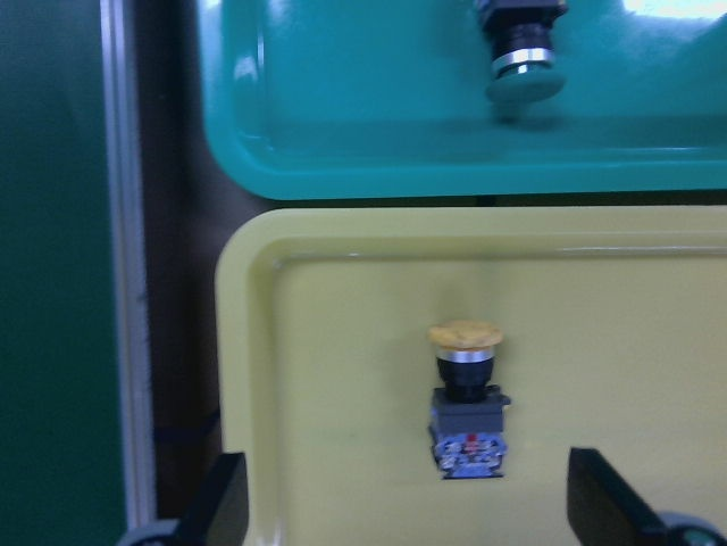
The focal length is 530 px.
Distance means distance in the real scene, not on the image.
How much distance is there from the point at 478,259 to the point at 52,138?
0.672 feet

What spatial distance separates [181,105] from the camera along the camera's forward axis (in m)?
0.273

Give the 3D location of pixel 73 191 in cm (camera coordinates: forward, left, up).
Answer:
(20.6, 11.7, 3.1)

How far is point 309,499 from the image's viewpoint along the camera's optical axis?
11.50 inches

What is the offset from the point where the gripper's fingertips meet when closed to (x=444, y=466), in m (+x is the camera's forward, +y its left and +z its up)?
(0.105, -0.027, -0.039)

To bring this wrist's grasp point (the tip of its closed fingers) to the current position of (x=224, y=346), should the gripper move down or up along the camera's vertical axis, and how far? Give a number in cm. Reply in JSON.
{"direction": "up", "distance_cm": 2.3}

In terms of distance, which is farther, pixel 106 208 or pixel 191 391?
pixel 191 391

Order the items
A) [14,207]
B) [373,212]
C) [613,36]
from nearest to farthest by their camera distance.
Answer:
[14,207], [373,212], [613,36]

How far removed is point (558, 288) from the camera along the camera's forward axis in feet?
0.944

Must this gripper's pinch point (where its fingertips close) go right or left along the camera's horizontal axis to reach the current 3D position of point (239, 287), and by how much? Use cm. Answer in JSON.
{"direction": "left", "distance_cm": 7.4}

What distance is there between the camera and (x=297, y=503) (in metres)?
0.292

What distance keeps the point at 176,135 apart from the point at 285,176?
0.234 ft

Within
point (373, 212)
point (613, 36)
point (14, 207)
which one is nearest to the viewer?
point (14, 207)

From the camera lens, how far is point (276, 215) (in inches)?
9.88

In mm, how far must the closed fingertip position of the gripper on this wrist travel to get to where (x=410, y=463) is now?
142

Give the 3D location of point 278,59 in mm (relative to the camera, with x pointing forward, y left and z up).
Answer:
(272, 47, 108)

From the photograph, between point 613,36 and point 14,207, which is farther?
point 613,36

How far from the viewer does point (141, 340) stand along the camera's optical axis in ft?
0.739

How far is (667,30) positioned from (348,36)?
0.171 metres

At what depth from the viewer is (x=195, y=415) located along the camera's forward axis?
28.8 cm

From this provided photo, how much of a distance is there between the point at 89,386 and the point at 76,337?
2.1 cm

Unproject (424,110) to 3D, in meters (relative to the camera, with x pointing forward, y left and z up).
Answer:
(0.277, -0.028, 0.084)

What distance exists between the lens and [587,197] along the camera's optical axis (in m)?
0.278

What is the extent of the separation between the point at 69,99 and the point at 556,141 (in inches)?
9.05

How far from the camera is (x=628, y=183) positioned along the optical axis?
0.256 metres

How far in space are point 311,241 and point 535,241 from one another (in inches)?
4.49

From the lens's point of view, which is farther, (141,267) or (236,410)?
(236,410)
